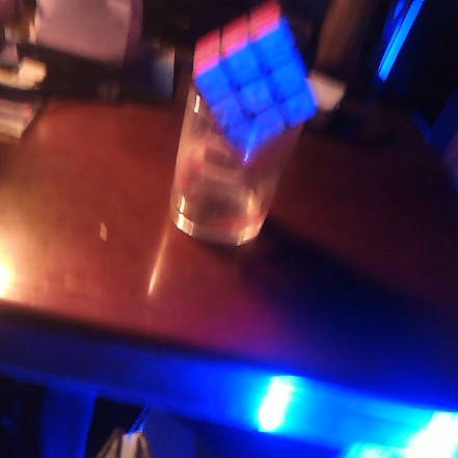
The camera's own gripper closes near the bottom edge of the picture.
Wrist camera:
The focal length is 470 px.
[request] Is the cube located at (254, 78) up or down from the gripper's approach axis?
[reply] up
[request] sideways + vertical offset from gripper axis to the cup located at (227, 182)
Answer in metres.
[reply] right: 0.042 m and down: 0.033 m
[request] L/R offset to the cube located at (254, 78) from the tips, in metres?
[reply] right: 0.054 m
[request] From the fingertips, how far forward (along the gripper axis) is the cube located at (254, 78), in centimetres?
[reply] 22.8 cm
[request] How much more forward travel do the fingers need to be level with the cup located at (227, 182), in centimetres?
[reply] 23.2 cm
